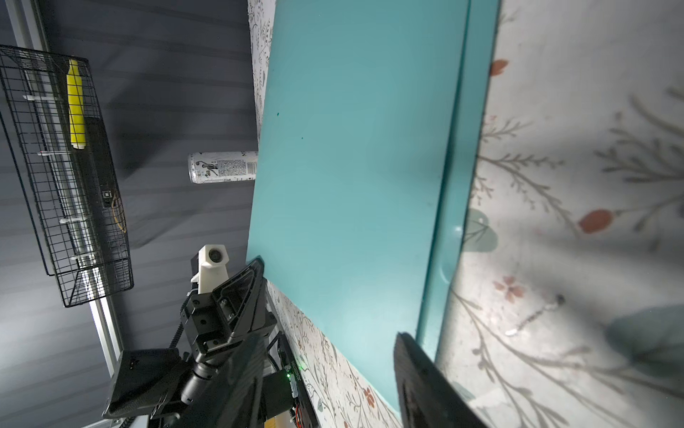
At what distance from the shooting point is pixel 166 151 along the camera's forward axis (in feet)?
1.796

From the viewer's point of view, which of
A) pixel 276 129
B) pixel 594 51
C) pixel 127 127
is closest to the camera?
pixel 594 51

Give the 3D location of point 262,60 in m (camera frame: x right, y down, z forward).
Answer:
(-0.128, -0.263, 0.454)

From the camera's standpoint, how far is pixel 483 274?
108mm

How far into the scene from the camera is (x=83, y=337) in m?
0.551

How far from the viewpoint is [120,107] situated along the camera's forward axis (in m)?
0.496

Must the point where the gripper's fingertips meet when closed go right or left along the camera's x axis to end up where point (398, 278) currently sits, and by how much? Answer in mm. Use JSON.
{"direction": "right", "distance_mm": 41}

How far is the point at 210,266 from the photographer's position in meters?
0.335

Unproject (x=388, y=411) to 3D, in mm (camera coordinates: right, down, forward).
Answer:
(46, 150, 190)

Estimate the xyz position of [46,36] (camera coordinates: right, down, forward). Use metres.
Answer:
(-0.503, -0.288, 0.425)

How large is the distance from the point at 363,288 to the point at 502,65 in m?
0.132

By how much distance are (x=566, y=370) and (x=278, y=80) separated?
11.15 inches

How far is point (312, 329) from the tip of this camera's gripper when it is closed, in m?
0.278

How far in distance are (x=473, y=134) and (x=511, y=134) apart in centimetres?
1.5

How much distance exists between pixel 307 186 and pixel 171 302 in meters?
0.628

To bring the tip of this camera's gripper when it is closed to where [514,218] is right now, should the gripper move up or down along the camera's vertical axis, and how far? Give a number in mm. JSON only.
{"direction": "up", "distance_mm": 47}

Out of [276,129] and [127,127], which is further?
[127,127]

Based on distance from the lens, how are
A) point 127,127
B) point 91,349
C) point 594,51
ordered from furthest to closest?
point 91,349 → point 127,127 → point 594,51

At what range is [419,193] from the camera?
12.7 centimetres

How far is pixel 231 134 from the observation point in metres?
0.597

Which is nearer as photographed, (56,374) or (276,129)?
(276,129)

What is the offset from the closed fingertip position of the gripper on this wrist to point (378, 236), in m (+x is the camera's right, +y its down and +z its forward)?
(0.031, -0.034, 0.056)

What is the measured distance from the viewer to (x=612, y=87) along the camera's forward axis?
6.8 cm

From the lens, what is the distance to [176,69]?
0.521 metres

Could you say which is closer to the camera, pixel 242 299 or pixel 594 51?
pixel 594 51

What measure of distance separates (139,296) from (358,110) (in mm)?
707

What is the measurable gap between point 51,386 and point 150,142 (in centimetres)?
57.1
